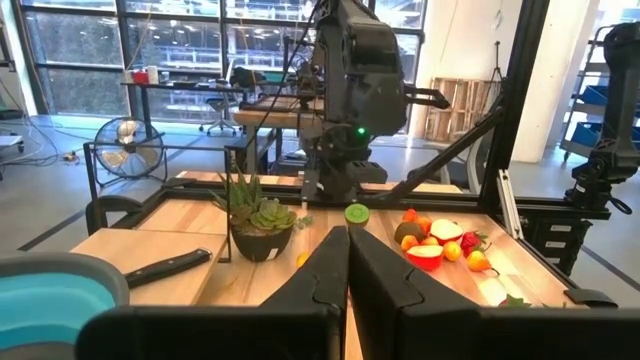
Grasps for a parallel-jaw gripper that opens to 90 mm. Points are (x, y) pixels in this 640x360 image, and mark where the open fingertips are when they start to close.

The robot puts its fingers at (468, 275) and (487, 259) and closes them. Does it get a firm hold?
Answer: Yes

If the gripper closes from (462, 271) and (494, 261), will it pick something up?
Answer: Yes

